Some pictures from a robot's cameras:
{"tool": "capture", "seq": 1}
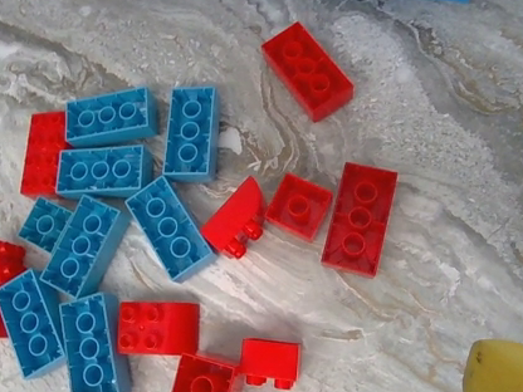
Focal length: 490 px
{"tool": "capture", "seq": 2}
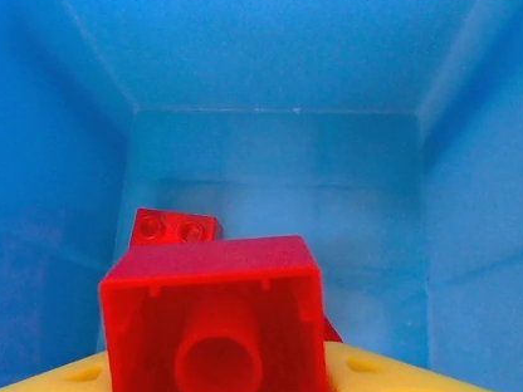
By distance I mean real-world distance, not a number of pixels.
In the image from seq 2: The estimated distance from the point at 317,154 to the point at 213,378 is 14 cm.
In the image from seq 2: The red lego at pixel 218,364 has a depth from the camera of 8 cm.
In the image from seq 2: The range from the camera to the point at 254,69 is 18 cm.
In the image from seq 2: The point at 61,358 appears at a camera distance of 16 cm.
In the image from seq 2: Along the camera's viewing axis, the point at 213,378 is 8 cm out.
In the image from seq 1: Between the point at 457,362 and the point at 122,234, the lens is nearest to the point at 457,362.
